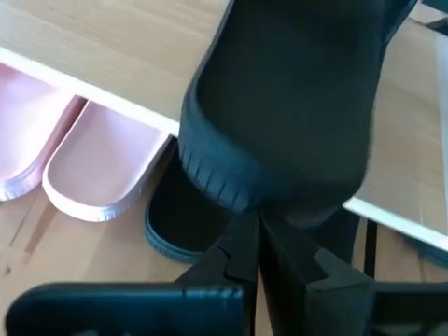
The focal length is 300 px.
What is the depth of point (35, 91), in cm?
28.2
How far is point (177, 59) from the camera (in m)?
0.176
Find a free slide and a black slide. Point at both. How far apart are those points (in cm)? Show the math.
Free slide: pixel (12, 119), depth ≈ 26.3 cm
Black slide: pixel (275, 126), depth ≈ 12.1 cm
Offset in the image plane ≈ 21.4 cm
Depth offset = 26.3 − 12.1 = 14.2 cm
Distance = √(offset in the image plane² + depth offset²) = √(21.4² + 14.2²) = 25.7 cm
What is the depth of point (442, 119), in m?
0.206
